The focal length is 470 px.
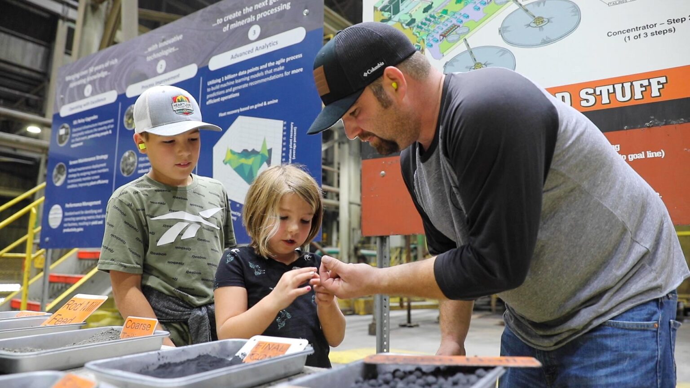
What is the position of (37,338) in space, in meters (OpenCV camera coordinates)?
(-0.61, 0.29, 0.92)

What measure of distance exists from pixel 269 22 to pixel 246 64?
0.25 m

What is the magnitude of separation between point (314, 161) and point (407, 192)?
17.6 inches

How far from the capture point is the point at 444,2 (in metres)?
1.92

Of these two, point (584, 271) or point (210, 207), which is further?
point (210, 207)

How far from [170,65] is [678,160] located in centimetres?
267

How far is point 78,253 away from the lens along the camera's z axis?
486cm

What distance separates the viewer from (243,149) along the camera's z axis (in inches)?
95.4

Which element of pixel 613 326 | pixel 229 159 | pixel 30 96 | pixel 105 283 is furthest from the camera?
pixel 30 96

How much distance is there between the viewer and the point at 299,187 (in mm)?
1247

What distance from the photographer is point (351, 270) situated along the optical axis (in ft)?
3.03

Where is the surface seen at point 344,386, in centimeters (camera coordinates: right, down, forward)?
(0, 26, 63)

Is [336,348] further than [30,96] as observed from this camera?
No

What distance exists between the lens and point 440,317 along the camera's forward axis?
1187mm

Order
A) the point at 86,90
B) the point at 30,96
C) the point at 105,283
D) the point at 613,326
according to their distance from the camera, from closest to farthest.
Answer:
the point at 613,326
the point at 86,90
the point at 105,283
the point at 30,96

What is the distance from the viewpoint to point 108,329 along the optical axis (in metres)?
1.05

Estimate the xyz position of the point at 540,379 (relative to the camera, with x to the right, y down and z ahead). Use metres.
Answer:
(0.43, 0.41, 1.04)

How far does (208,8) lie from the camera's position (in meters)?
2.73

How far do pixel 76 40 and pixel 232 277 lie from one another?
4.56 m

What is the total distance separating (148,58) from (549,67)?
2.48m

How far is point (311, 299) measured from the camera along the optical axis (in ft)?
4.18

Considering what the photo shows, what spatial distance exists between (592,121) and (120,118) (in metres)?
2.83

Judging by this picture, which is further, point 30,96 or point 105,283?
point 30,96
